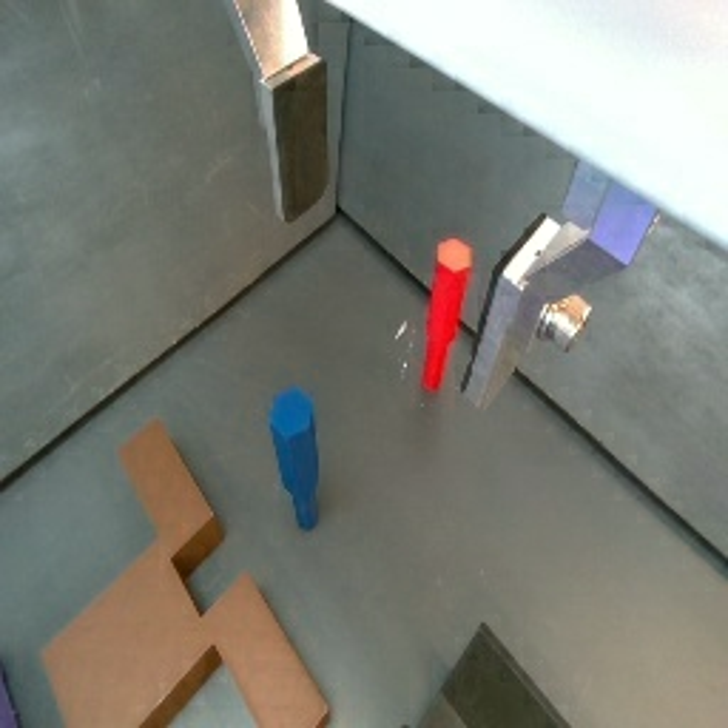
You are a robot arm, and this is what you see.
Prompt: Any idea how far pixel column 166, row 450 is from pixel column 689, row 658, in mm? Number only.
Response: 334

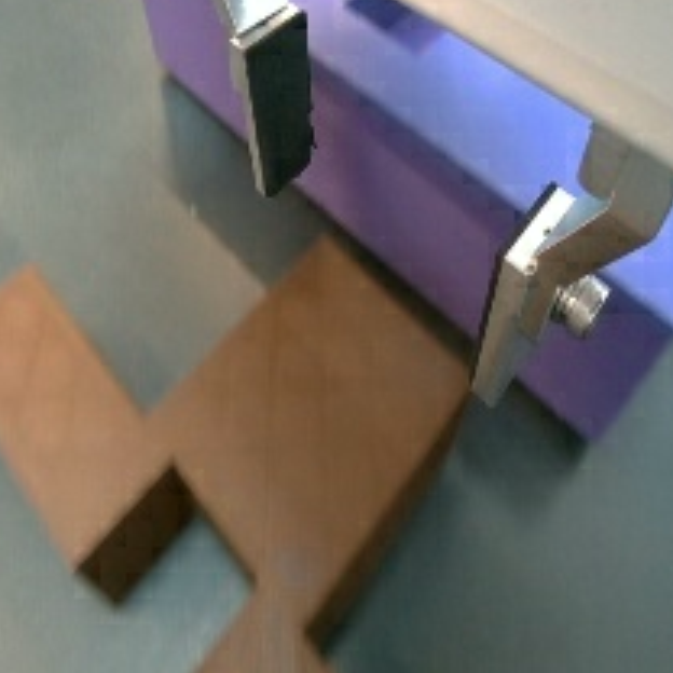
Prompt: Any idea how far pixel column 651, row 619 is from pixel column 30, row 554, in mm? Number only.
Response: 185

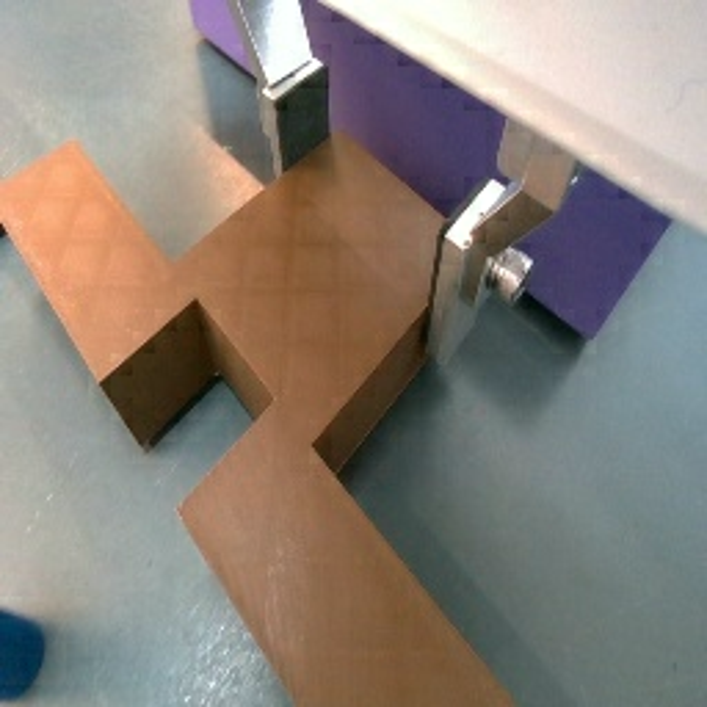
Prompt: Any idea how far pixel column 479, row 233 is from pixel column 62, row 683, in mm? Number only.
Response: 138

